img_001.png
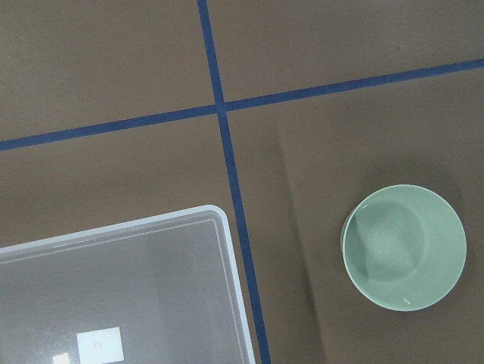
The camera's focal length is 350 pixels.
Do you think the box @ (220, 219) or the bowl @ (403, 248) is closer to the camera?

box

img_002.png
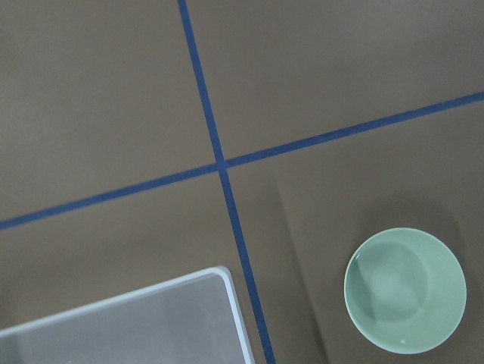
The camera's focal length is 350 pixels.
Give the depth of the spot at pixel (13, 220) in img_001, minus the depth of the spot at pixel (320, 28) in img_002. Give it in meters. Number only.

-0.055

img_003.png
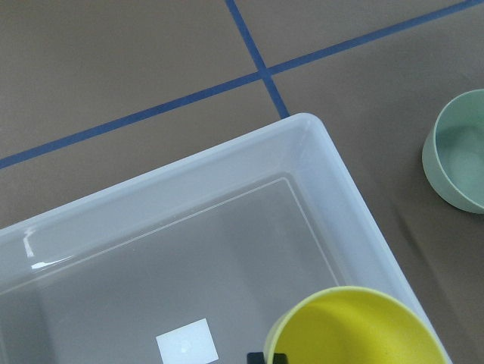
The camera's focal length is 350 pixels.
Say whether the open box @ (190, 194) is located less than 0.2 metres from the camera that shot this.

no

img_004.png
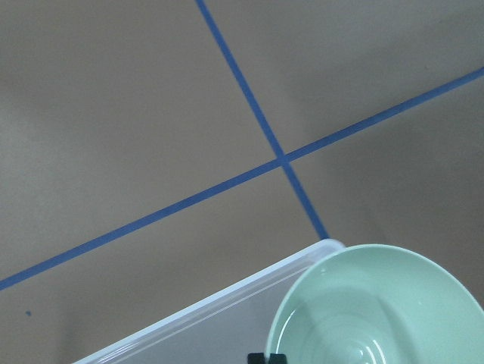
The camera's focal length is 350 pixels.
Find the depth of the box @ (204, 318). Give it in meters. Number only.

0.351

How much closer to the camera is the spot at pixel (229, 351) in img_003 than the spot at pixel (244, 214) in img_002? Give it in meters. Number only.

0.104

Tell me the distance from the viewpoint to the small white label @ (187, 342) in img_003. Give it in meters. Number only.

0.298

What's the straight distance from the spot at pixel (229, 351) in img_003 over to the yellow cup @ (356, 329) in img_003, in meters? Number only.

0.123

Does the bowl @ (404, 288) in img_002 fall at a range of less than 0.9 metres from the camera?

yes

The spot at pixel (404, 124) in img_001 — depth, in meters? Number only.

0.380

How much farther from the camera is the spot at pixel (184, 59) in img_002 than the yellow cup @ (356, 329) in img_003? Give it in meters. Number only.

0.202

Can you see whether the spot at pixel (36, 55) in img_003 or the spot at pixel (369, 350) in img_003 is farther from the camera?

spot at pixel (36, 55) in img_003

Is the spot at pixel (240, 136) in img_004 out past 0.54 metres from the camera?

no

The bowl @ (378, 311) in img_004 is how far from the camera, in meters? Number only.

0.226

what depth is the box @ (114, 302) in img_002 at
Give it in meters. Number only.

0.391

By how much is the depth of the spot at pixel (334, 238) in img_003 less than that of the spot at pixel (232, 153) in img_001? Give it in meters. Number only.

0.066

